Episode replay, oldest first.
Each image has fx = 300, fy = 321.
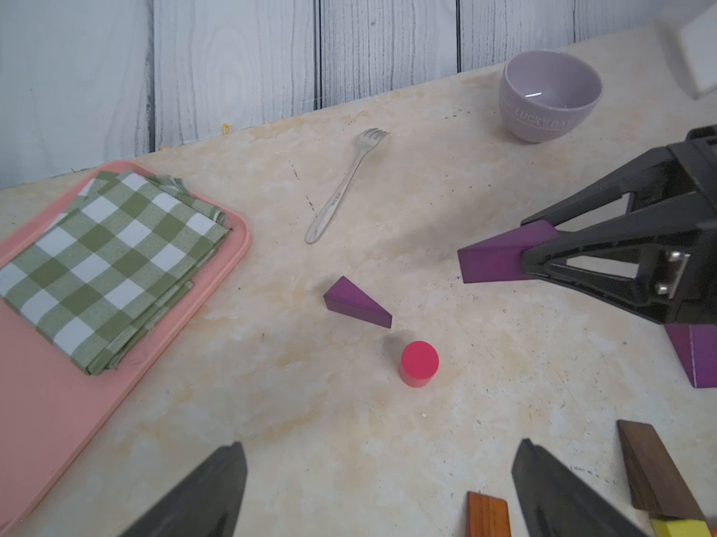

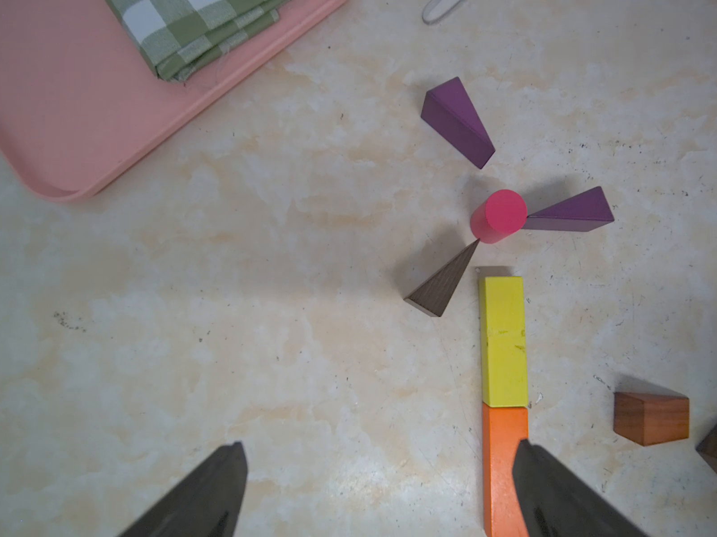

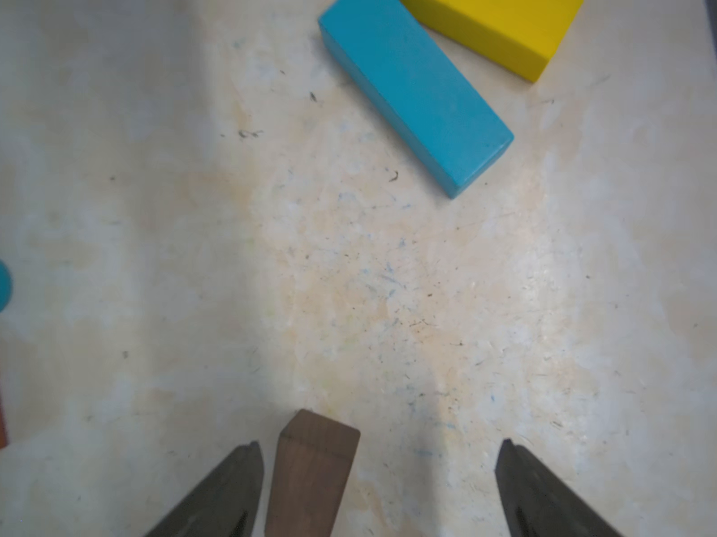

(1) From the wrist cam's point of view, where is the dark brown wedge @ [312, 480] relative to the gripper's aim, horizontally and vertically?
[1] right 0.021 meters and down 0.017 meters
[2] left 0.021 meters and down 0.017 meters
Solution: [2]
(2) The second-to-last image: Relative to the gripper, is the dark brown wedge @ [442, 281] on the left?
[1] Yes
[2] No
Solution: [2]
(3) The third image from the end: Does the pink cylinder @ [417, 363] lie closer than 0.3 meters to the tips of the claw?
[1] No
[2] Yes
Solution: [2]
